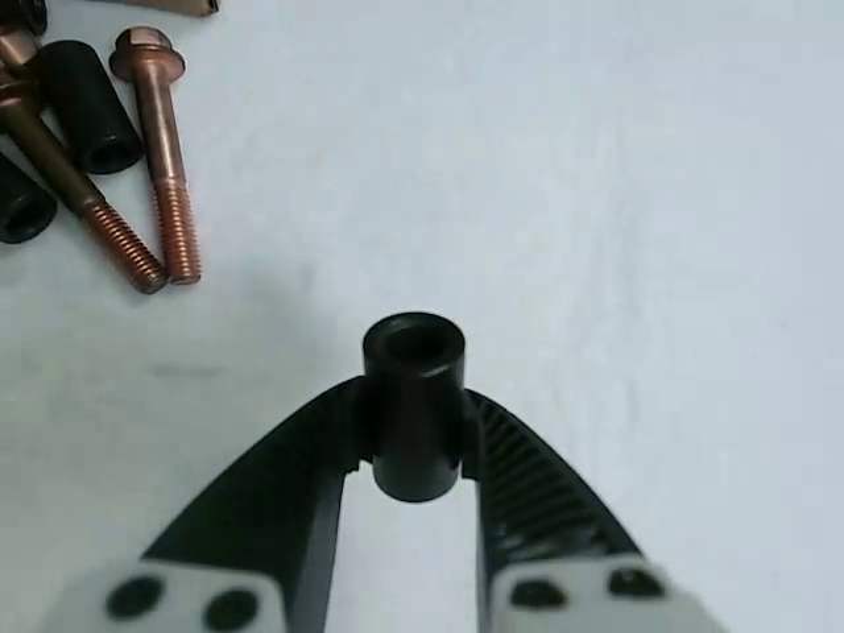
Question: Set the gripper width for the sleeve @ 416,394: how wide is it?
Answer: 2.3 centimeters.

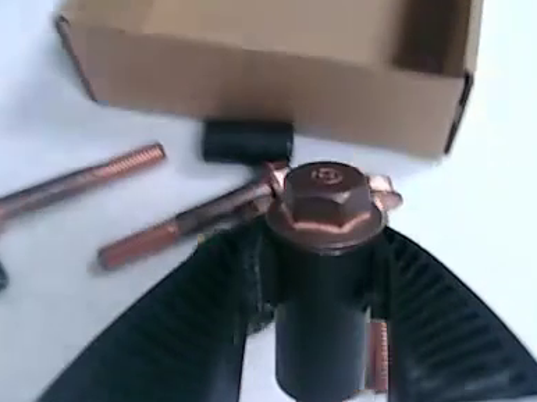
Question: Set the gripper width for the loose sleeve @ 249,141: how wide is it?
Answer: 1.8 centimeters.

